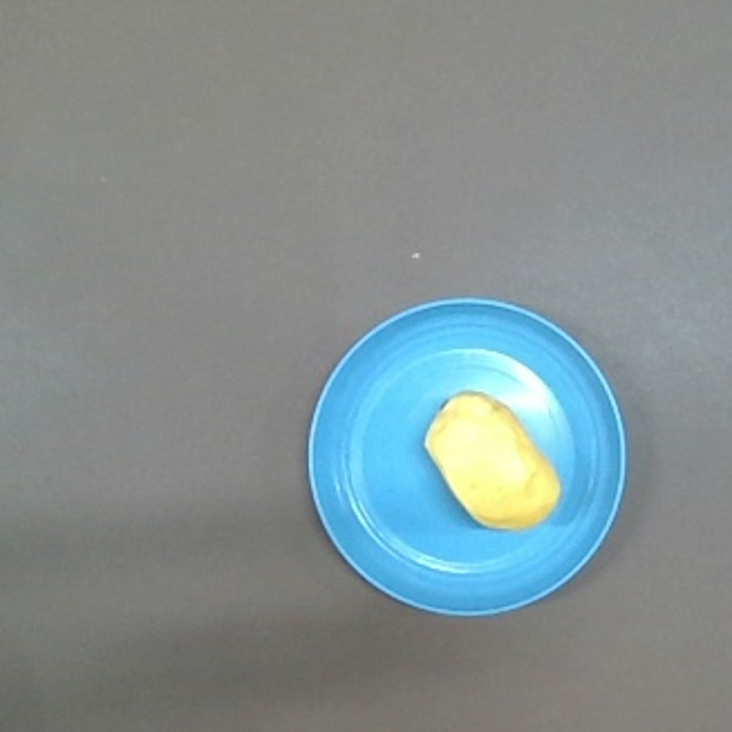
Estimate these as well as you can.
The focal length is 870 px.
Suppose the robot's fingers can barely span the plate at pixel (374,513). Would they span the potato at pixel (495,462)?
a) no
b) yes
=> b
When the potato at pixel (495,462) is dragged toward the photo's centre, which side of it trails, right or left?
a) left
b) right
=> b
